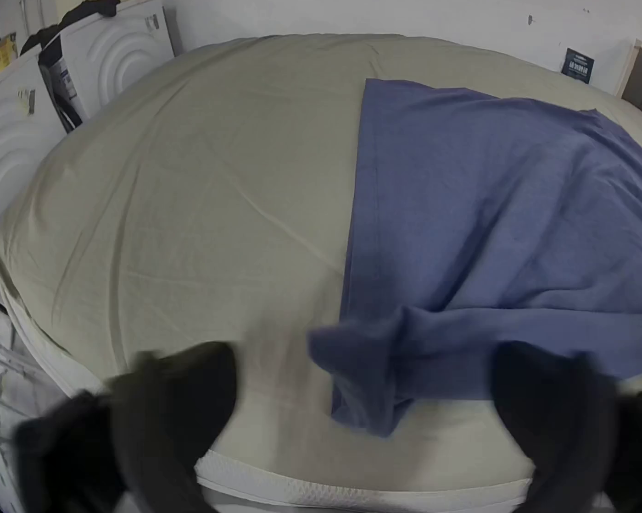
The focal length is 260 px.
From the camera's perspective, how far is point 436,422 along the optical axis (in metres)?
0.122

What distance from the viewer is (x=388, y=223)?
0.203m

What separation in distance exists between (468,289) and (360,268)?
0.248ft

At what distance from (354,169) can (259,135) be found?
14.2 centimetres

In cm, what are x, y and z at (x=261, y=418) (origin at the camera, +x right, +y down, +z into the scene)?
(-3.8, 9.6, 13.6)

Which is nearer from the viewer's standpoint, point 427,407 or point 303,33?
point 427,407

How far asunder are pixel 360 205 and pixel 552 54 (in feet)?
4.097

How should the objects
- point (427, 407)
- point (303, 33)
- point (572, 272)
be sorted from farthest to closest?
point (303, 33), point (572, 272), point (427, 407)

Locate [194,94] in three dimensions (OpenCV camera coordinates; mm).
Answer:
(-275, -318, 432)

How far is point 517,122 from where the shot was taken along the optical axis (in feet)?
0.877

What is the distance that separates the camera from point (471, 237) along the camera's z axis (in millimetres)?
186

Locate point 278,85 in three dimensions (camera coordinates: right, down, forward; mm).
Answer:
(-87, -298, 396)

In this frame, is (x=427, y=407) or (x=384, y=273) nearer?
(x=427, y=407)

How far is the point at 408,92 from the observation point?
326mm

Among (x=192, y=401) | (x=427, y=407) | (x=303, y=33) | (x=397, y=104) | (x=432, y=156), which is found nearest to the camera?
(x=192, y=401)

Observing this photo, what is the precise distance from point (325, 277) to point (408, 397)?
0.319 ft

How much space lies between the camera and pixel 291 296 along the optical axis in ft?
0.590

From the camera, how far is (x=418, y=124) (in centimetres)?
28.1

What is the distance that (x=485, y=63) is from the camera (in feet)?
1.538

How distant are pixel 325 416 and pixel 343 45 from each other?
80.6 centimetres

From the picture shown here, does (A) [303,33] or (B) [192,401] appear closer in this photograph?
(B) [192,401]

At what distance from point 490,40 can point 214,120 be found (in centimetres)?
107.5

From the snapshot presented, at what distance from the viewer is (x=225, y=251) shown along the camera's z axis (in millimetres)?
207
